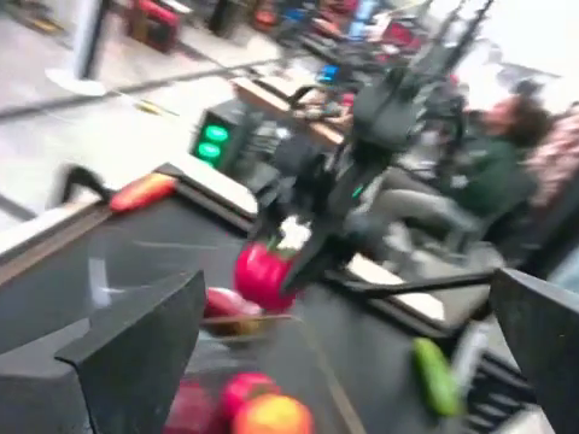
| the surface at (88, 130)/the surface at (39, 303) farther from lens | the surface at (88, 130) |
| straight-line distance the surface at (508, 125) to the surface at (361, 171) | 2.10 meters |
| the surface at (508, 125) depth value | 2.11 meters |
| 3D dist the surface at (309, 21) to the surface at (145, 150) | 3.23 meters |
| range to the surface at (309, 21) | 4.81 meters |
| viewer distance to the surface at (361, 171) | 0.41 meters |
